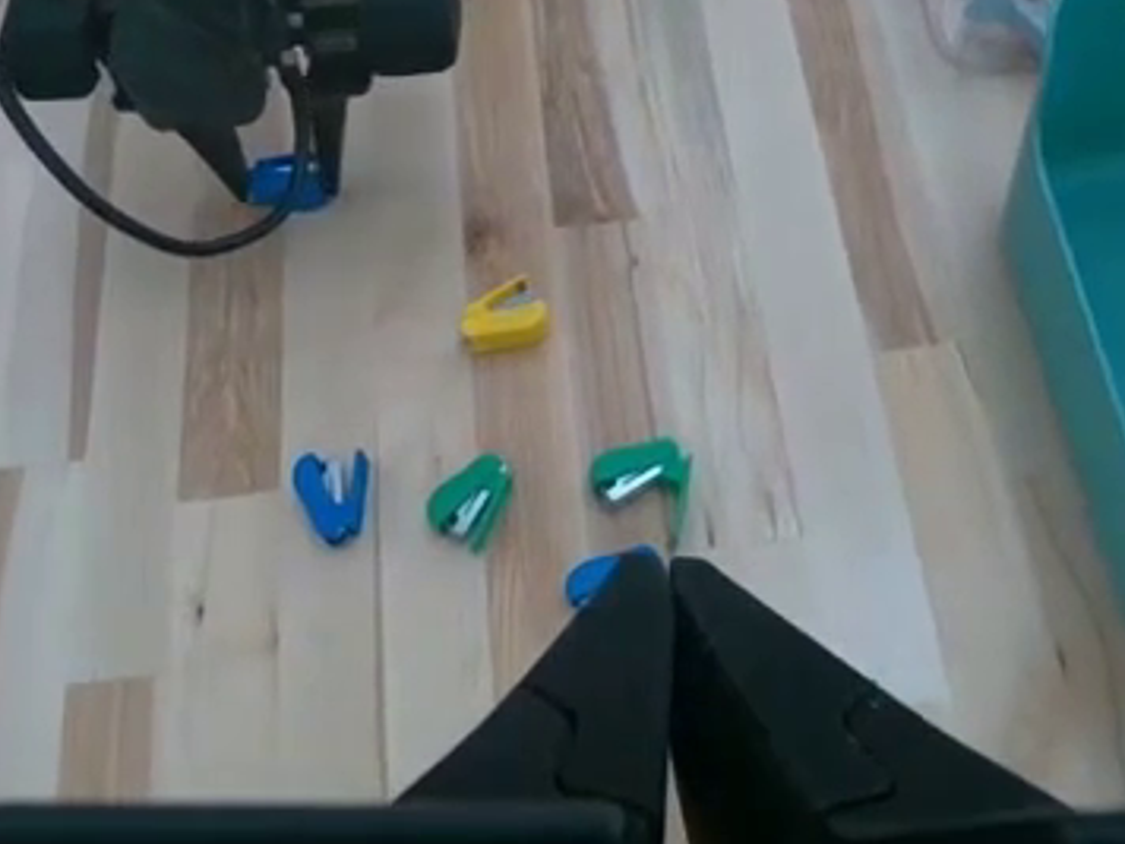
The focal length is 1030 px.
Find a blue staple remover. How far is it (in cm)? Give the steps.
Location: (327, 491)
Edges: (330, 463), (330, 545)
Apparent size = 545 − 463 = 82 px
Physical size ≈ 3.6 cm
Depth = focal length × physical size / apparent size = 1030 × 3.6 / 82 = 45.2 cm
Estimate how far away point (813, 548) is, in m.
0.42
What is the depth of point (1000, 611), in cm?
40.1
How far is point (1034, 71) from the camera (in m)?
0.50
